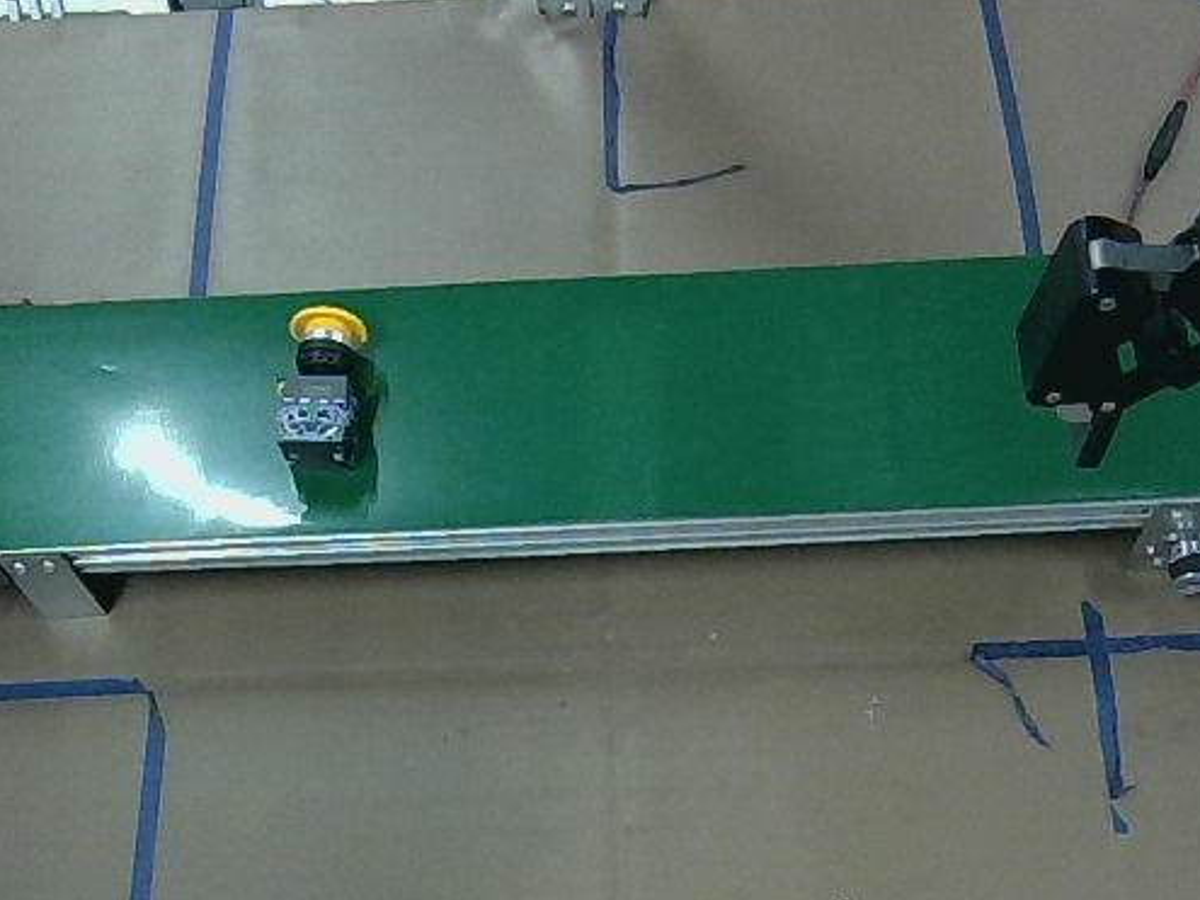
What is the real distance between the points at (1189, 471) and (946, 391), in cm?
12.5
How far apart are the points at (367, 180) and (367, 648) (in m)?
0.32
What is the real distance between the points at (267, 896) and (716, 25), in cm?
61.2
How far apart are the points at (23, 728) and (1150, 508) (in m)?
0.59
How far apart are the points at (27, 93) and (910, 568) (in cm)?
64.3
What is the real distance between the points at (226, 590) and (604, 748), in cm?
22.5
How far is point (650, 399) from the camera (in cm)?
87.2
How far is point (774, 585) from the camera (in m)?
0.90
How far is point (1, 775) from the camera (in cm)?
87.8
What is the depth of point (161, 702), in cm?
89.3
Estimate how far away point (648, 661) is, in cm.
88.5
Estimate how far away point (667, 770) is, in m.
0.86
